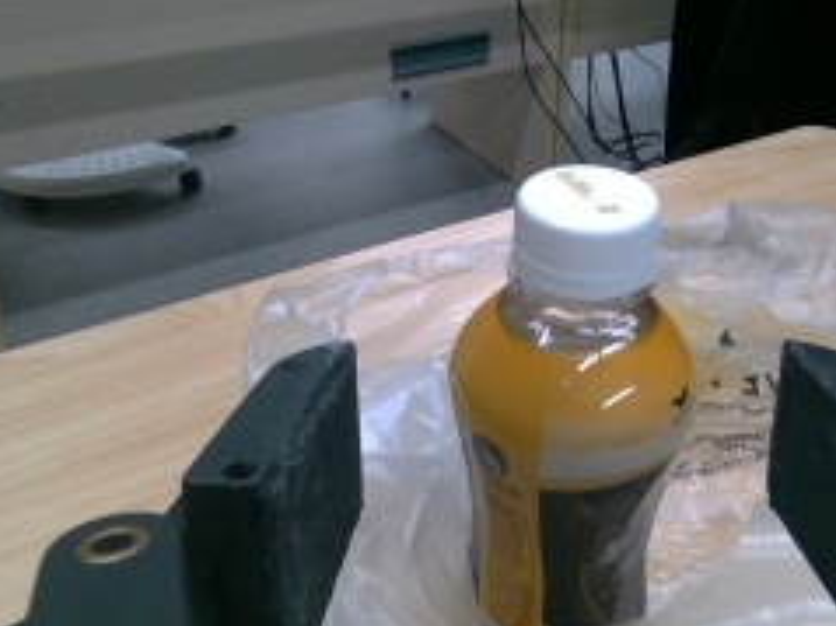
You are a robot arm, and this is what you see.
1. Can you tell whether the white cap is broader than 1.6 centimetres?
yes
